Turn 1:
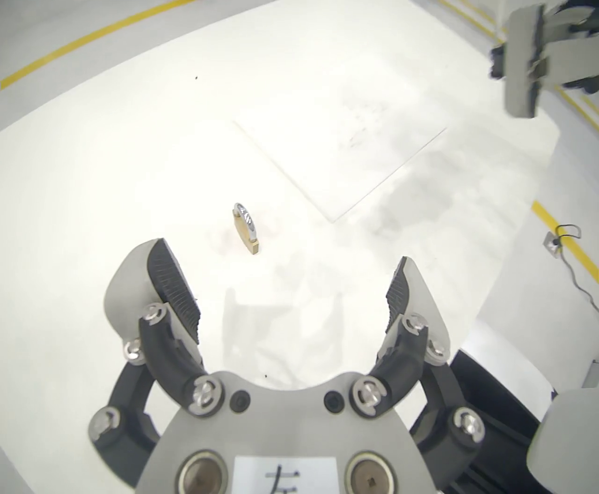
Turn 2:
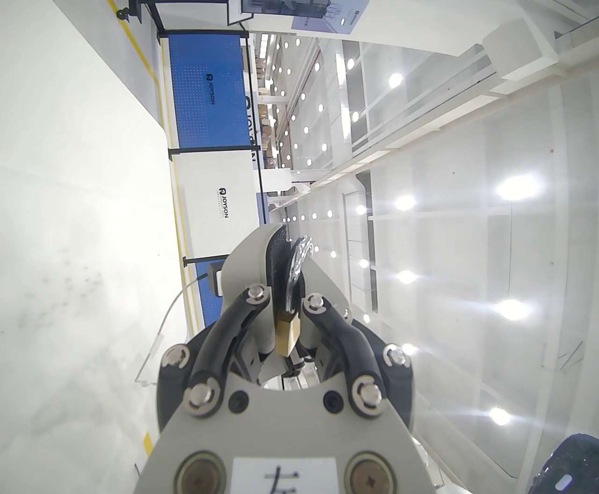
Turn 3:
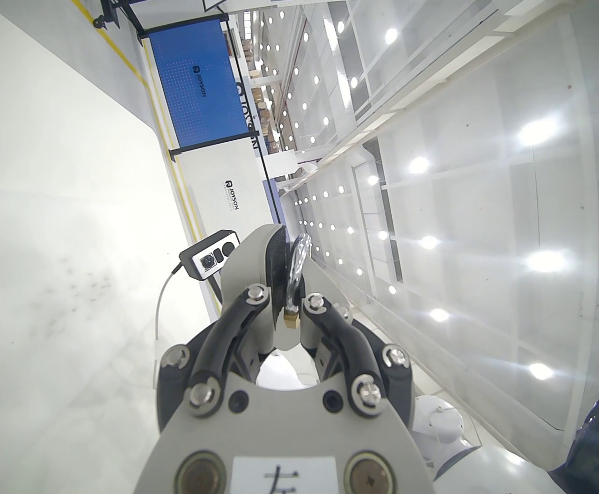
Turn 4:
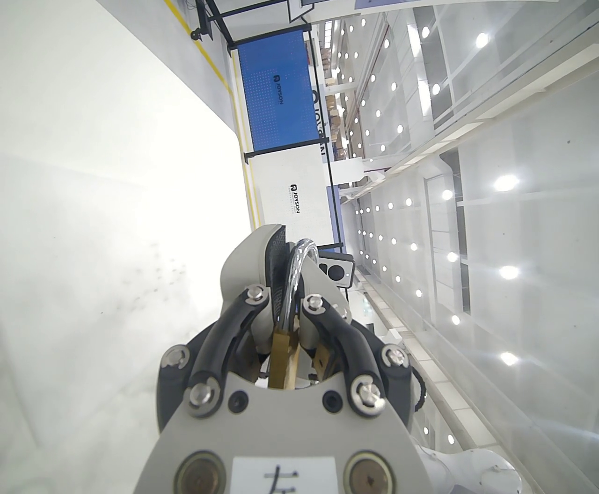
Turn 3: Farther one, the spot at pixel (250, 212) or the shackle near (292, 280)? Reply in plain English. Comparing the shackle near (292, 280) and the spot at pixel (250, 212), the more distant object is the spot at pixel (250, 212).
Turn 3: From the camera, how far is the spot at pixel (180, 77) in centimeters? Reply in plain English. Relative to the camera, the spot at pixel (180, 77) sits at a depth of 256.5 centimeters.
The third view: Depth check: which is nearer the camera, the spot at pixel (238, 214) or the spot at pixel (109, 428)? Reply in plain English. Comparing the spot at pixel (238, 214) and the spot at pixel (109, 428), the smaller distance from the camera belongs to the spot at pixel (109, 428).
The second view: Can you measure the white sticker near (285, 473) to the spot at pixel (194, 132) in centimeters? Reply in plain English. From the white sticker near (285, 473) to the spot at pixel (194, 132) it is 330.1 centimeters.
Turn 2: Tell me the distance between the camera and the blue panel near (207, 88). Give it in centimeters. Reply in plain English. The estimated depth of the blue panel near (207, 88) from the camera is 268.0 centimeters.
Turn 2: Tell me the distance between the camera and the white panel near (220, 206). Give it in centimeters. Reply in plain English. In camera coordinates, the white panel near (220, 206) has a depth of 290.3 centimeters.
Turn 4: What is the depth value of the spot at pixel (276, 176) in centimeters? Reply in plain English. Measured from the camera, the spot at pixel (276, 176) is 300.5 centimeters away.
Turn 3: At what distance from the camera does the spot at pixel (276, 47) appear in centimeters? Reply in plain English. In camera coordinates, the spot at pixel (276, 47) has a depth of 554.7 centimeters.
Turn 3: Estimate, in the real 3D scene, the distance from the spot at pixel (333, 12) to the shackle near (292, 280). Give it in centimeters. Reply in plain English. A string stretched from the spot at pixel (333, 12) to the shackle near (292, 280) would measure 600.6 centimeters.
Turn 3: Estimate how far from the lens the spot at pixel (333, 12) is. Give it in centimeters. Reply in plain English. Looking through the camera, the spot at pixel (333, 12) is about 397.8 centimeters away.
